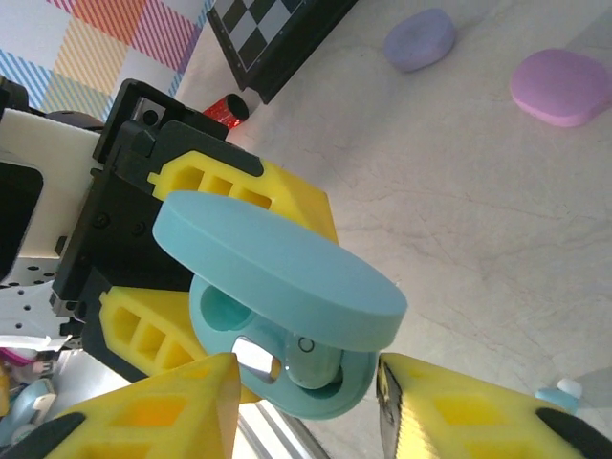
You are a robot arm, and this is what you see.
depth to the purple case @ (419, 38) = 0.316 m
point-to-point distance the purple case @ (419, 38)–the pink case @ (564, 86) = 0.124 m
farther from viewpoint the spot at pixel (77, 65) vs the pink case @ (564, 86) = The spot at pixel (77, 65)
